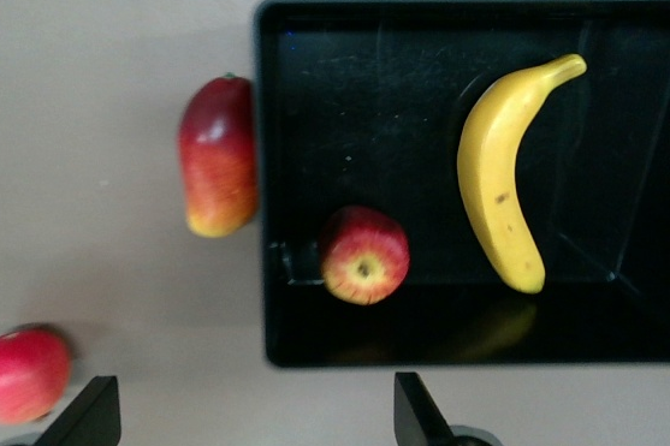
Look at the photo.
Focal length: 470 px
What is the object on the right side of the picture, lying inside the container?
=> A yellow banana
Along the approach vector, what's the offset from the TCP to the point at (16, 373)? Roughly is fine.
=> 0.21m
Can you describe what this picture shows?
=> A black tray holding a banana and a red apple sits on a pale surface, with a mango-like fruit and another red fruit outside it and dark gripper fingers at the bottom edge.
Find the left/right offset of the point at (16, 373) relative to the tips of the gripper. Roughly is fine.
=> 0.21m left
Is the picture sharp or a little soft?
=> A little soft
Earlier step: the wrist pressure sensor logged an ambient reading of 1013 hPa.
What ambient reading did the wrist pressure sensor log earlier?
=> The sensor logged an ambient reading of 1013 hPa.
